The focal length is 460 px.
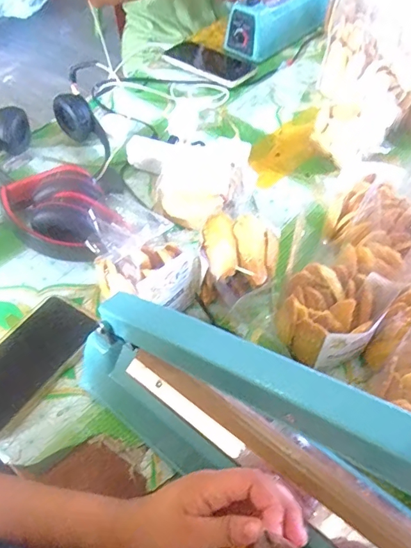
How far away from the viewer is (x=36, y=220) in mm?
530

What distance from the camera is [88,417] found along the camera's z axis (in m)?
0.43

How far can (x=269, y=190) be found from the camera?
25.82 inches

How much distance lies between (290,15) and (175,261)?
64.8 centimetres

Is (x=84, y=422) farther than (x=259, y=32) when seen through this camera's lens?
No

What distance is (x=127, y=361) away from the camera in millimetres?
396

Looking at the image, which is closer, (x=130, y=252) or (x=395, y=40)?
(x=130, y=252)

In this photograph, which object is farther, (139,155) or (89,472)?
(139,155)

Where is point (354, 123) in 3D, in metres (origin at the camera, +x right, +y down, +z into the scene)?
(0.203, -0.205, 0.655)

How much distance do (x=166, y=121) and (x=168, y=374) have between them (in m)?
0.47

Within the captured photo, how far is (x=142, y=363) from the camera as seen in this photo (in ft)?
1.28

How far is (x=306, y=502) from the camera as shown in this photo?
347mm

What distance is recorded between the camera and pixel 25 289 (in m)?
0.53

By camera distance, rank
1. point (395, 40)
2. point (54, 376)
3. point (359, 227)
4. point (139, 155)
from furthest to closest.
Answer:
point (395, 40), point (139, 155), point (359, 227), point (54, 376)

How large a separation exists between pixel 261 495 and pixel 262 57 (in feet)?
2.61

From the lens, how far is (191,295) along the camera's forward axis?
506 mm

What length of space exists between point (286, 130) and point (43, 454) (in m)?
0.58

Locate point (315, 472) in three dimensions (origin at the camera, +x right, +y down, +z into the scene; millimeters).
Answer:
(84, 155, 347)

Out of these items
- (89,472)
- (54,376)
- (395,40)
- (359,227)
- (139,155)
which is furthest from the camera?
(395,40)

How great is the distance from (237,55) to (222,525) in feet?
2.67

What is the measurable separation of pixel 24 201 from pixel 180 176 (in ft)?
0.66

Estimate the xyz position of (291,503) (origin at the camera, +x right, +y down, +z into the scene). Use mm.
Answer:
(56, 151, 292)

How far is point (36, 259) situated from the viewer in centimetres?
56.8
